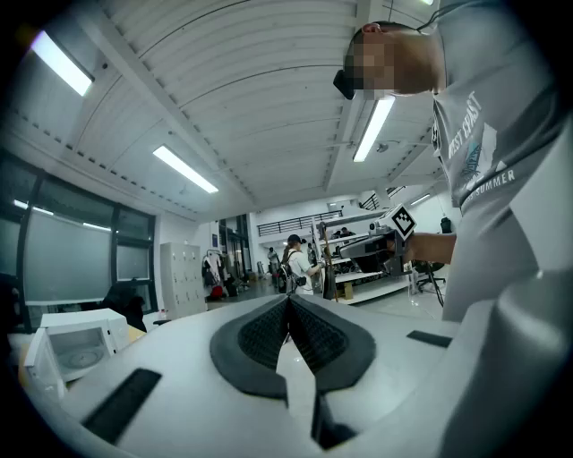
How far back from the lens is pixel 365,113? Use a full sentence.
The distance between the lens and pixel 365,113 is 4.4 feet.
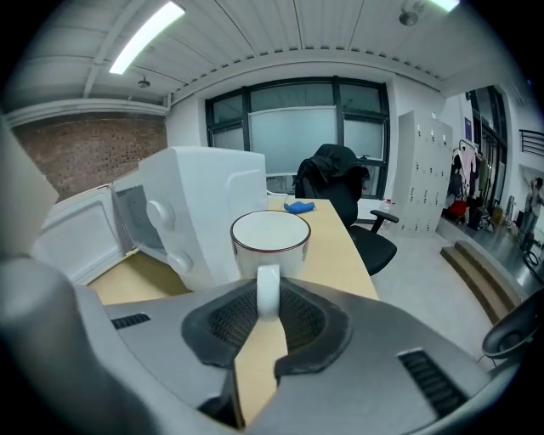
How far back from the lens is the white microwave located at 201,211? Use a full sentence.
The distance between the lens and the white microwave located at 201,211 is 0.5 feet.
